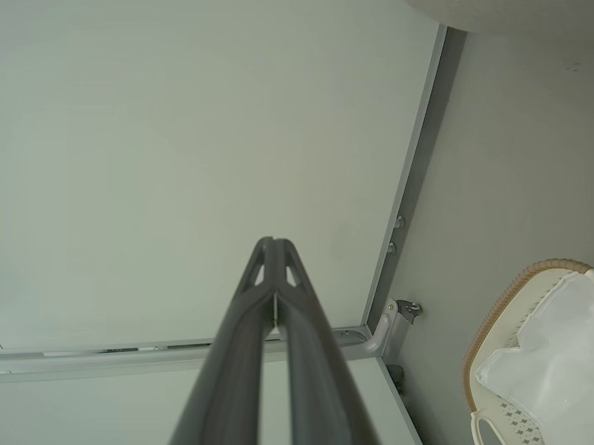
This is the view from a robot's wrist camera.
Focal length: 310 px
I'm wondering how far pixel [243, 104] is from pixel [427, 179]. Report lengths in inches. 19.6 in
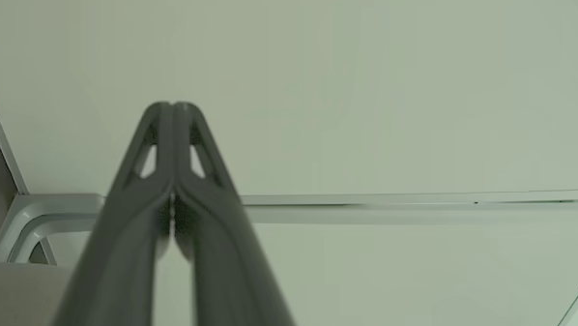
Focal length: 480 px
I'm wondering how far pixel [3, 240] is from pixel [476, 212]. Report lengths in inches. 33.9 in
